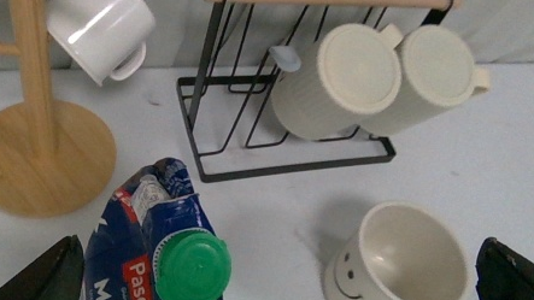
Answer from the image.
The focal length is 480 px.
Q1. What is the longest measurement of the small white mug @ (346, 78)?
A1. Roughly 11.7 cm at its longest.

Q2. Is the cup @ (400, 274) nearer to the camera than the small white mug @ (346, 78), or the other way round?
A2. Should be the small white mug.

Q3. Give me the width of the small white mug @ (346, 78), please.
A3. Best guess: 6.8 cm.

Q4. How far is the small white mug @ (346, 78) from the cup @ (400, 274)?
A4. Just about 19.5 cm.

